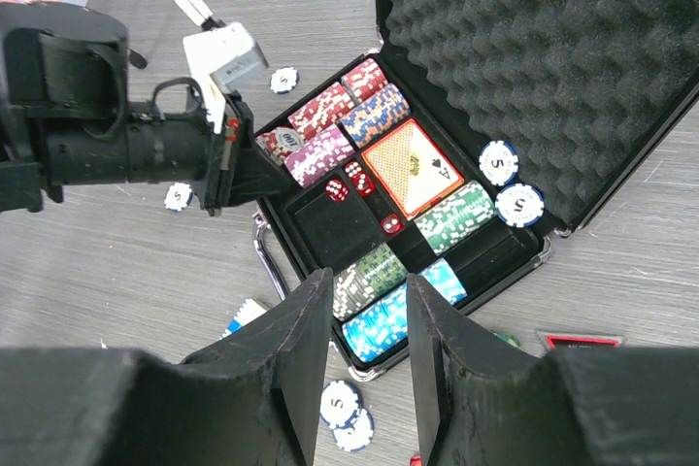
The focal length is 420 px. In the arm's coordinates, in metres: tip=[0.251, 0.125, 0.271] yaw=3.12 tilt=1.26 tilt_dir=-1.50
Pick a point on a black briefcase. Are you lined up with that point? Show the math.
Black briefcase: pixel (553, 83)
Spot straight below the gripper: (453, 350)
Error right in the image ~ 0.096 m
Error up in the image ~ 0.162 m
Image right, in the arm's axes = (cos(yaw), sin(yaw)) = (cos(3.12), sin(3.12)) = (-1.000, 0.022)
Image up, in the arm's axes = (-sin(yaw), cos(yaw)) = (-0.022, -1.000)
Move = error right * image right + error up * image up = 0.096 * (-1.000, 0.022) + 0.162 * (-0.022, -1.000) = (-0.100, -0.160) m
Target = tip + move = (0.251, 0.125) + (-0.100, -0.160) = (0.151, -0.035) m
Length of the move = sqrt((-0.100)**2 + (-0.160)**2) = 0.189 m
Lined up (within 0.02 m)? 0.189 >= 0.02, so no
